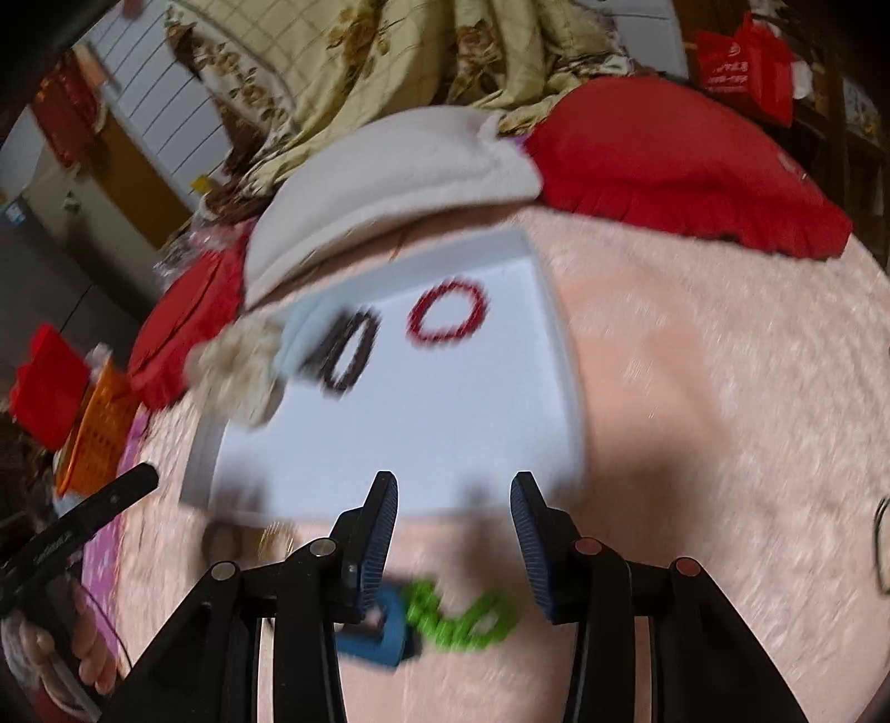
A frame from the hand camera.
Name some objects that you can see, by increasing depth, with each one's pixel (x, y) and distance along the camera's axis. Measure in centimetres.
1. green scrunchie: [422, 599]; 15.7 cm
2. white tray: [454, 424]; 21.4 cm
3. red bead bracelet: [415, 332]; 26.0 cm
4. dark brown bead bracelet: [369, 321]; 28.3 cm
5. white pillow: [393, 171]; 28.4 cm
6. cream scrunchie: [235, 370]; 29.3 cm
7. red pillow: [208, 296]; 36.9 cm

